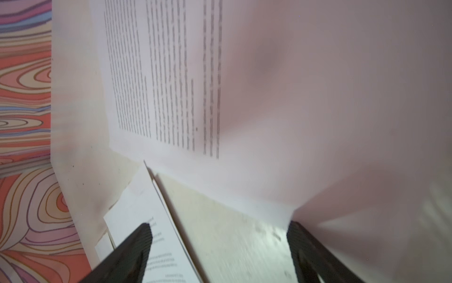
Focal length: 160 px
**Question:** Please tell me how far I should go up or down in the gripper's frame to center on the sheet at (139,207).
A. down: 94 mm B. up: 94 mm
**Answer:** A

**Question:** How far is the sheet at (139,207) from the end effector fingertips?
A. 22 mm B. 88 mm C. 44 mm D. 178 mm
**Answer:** D

